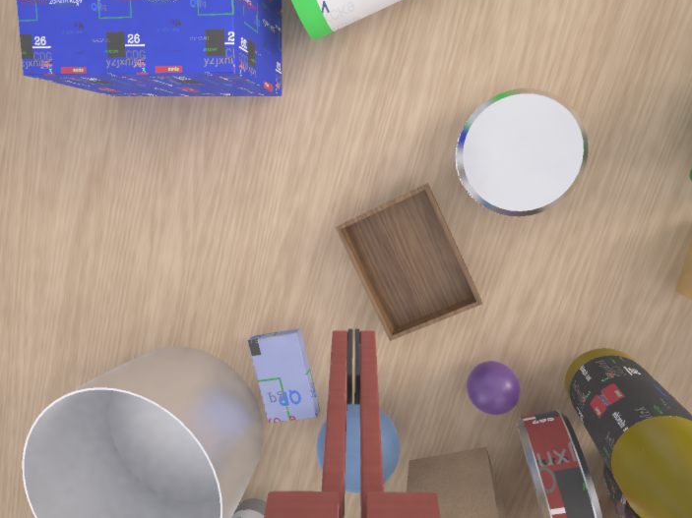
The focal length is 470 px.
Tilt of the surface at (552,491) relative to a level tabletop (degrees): 22
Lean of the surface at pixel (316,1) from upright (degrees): 54
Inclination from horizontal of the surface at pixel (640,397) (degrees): 90
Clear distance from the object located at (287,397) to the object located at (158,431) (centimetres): 1
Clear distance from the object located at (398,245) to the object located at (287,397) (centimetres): 7
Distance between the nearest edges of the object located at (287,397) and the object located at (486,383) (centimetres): 13
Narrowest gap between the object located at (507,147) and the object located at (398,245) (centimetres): 2
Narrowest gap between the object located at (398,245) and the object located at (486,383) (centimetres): 4
